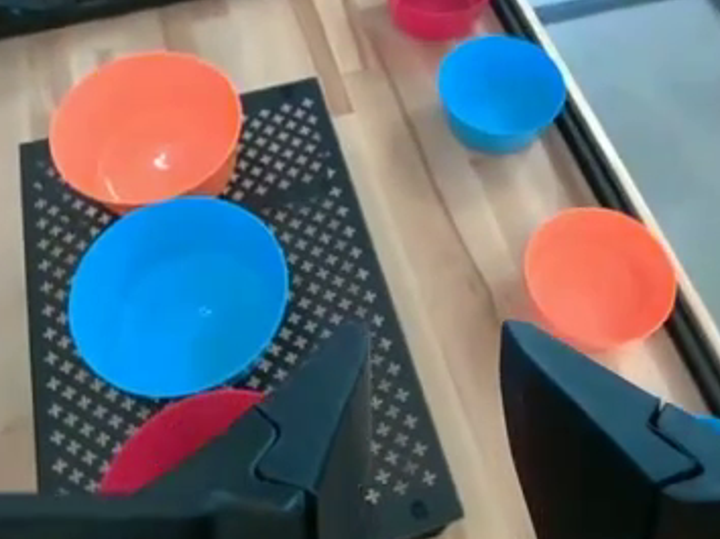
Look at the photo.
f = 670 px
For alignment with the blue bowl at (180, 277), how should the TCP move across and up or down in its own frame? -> 14 cm left and 10 cm down
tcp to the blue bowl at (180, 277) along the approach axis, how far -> 27 cm
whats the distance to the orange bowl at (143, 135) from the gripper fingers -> 41 cm
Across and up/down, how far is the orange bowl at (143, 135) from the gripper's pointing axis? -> 18 cm left and 3 cm down
